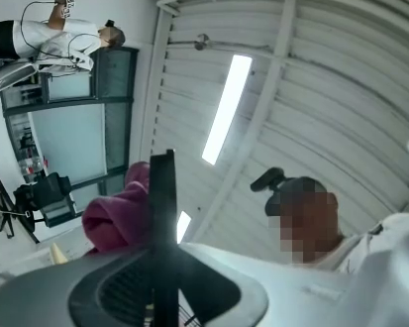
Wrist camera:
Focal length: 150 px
Is the spot at (189,199) less than 1 m away from where the picture was taken?
Options: No | Yes
No
What distance separates the purple cloth @ (119,216) from the camera? No need to be exact.
0.1 m.
The spot at (243,99) vs the spot at (142,154): is the first one farther from the camera?
Options: No | Yes
No
What depth does the camera see the spot at (100,125) at?
Options: 3.4 m | 2.3 m
2.3 m
Which one is closer to the lens, the spot at (172,67) or the spot at (269,118), in this image?
Options: the spot at (172,67) | the spot at (269,118)
the spot at (269,118)
